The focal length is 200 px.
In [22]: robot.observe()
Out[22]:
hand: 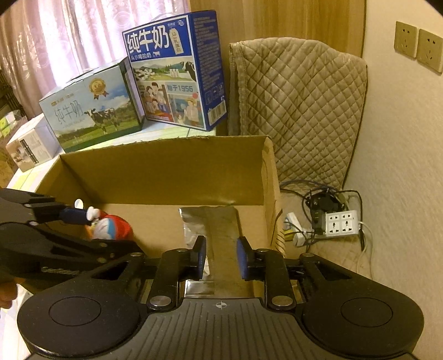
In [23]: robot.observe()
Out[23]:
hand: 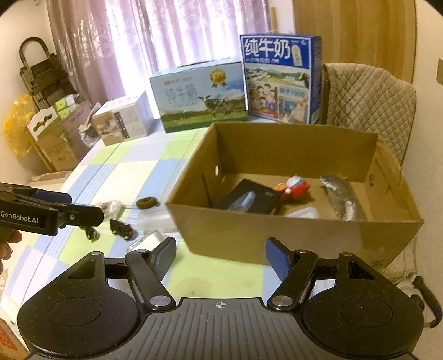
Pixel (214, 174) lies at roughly 40.6cm from the camera.
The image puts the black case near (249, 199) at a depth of 34.3cm.
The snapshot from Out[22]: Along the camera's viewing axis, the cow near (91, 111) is 43.6cm out.
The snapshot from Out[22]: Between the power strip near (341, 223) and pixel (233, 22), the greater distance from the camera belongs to the power strip near (341, 223).
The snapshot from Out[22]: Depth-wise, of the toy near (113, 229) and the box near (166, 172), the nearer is the toy.
